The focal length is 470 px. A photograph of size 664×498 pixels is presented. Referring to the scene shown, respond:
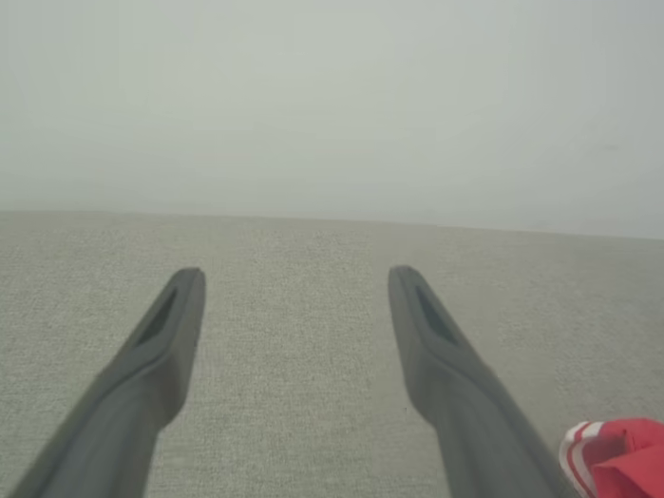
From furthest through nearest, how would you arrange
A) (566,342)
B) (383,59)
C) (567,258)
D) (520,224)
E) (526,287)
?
(520,224), (383,59), (567,258), (526,287), (566,342)

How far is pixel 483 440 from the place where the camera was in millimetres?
66

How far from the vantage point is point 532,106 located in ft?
2.17

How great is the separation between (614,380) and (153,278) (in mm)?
349

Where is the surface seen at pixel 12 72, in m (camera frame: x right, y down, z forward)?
(-0.382, -0.212, 0.532)

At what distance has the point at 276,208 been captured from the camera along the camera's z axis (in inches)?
26.41

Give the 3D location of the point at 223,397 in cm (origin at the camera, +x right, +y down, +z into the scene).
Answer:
(-6.4, 8.8, 27.1)

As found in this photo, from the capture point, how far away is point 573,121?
0.68 meters

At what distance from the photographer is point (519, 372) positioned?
0.32m

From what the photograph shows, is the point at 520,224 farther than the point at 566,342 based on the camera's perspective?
Yes

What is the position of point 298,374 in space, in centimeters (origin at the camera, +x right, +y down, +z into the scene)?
(-2.1, 8.0, 29.5)

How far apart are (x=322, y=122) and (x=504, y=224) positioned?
0.34m

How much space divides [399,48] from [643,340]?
42.6cm

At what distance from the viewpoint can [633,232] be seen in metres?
0.80

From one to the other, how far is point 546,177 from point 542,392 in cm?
49.8

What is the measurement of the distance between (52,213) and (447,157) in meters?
0.51

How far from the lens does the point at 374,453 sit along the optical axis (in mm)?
254

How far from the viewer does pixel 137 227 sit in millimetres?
445

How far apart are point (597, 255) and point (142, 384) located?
21.30 inches

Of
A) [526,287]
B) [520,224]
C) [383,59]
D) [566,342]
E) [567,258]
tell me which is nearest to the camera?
[566,342]

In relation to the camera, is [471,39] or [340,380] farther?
[471,39]

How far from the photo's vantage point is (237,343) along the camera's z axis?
0.31 m

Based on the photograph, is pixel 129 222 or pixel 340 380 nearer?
pixel 340 380
